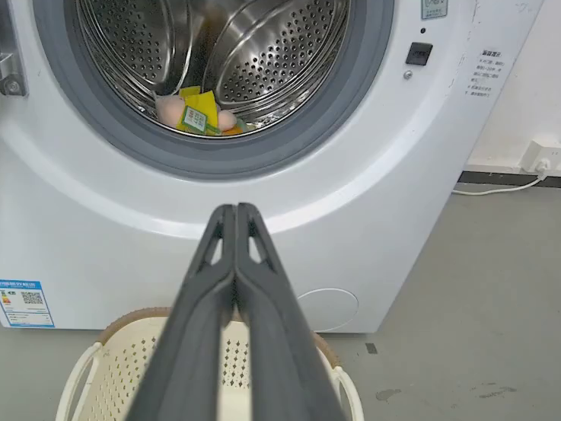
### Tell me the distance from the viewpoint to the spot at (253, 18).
around 68.5 cm

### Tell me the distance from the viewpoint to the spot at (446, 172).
around 46.4 cm

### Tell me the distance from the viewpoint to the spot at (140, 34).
around 67.0 cm

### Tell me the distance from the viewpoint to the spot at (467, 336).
around 73.4 cm

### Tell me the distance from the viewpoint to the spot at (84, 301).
around 52.5 cm

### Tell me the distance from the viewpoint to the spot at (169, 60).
around 70.7 cm

